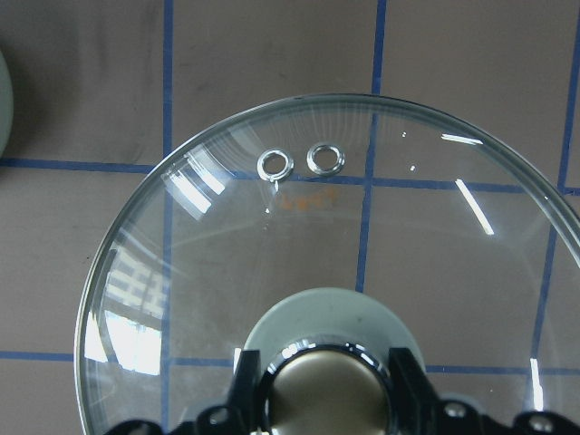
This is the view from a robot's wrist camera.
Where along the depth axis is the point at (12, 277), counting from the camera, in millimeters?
501 millimeters
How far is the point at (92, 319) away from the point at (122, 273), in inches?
1.0 inches
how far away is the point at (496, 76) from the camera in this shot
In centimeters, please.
48.8 centimeters
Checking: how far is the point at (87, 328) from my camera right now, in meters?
0.198 meters
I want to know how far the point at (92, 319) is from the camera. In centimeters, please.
20.0 centimeters
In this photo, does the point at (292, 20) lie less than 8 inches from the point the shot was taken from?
Nope
